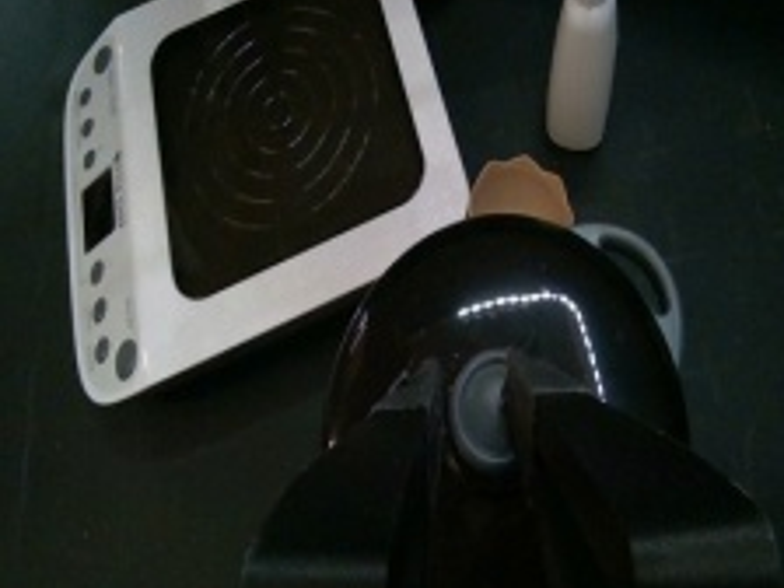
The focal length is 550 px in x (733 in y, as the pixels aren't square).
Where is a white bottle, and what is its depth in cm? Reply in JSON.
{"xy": [582, 64], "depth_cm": 23.2}
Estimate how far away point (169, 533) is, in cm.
23.9
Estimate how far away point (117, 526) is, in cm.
24.2
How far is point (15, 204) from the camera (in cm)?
29.8
